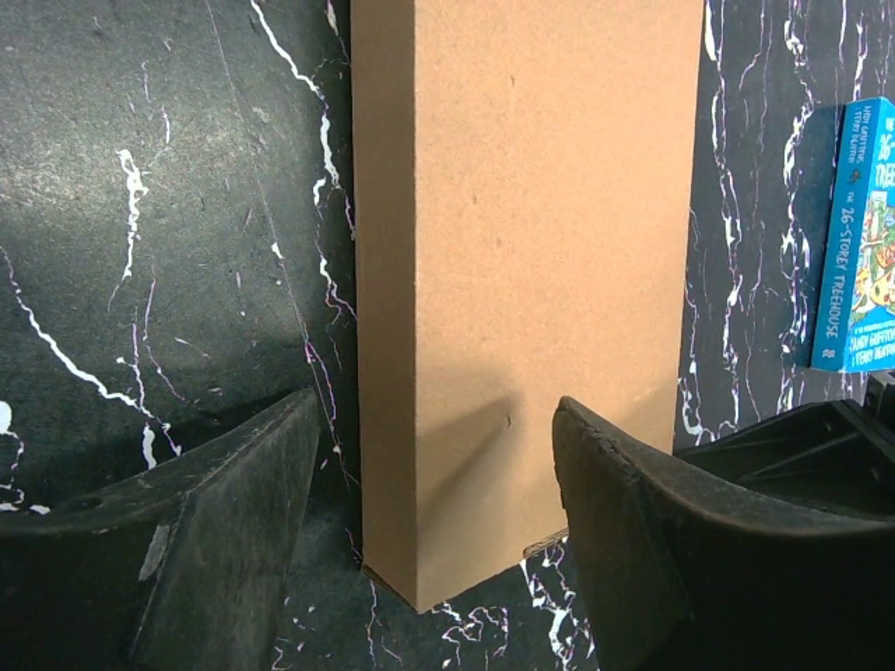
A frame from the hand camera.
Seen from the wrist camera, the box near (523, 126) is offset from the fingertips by 2.3 cm right.
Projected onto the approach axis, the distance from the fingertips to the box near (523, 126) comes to 5.0 cm.
